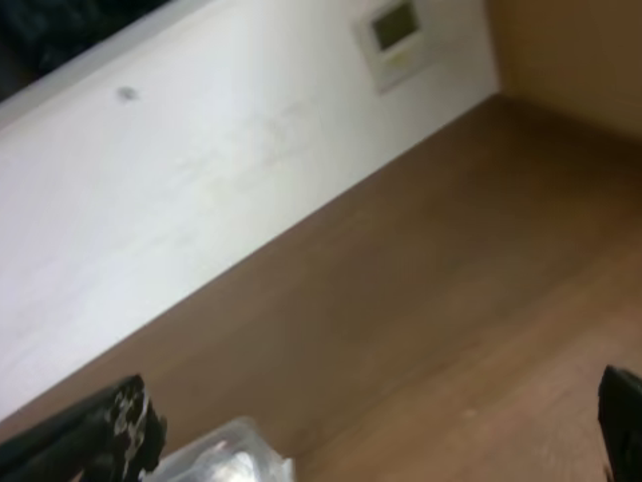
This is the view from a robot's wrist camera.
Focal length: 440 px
Prompt: Between pixel column 273, row 330 and pixel column 329, row 395, which is at greater depth?
Response: pixel column 273, row 330

Prompt: Roughly how much farther back than pixel column 351, row 388 is pixel column 535, row 30 in cm? Just the number.
Response: 14.3

Prompt: Pixel column 351, row 388 to pixel column 273, row 330, how far in cm? Just the number.
Response: 17.3

